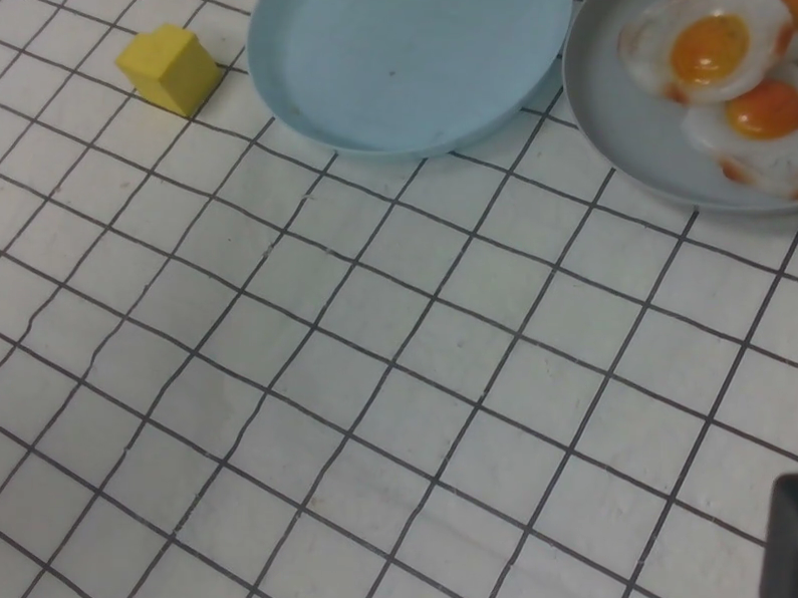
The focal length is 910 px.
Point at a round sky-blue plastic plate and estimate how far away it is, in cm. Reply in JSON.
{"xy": [411, 44], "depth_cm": 52.6}
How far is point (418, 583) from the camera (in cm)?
39.3
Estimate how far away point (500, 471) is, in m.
0.408
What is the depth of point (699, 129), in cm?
45.8
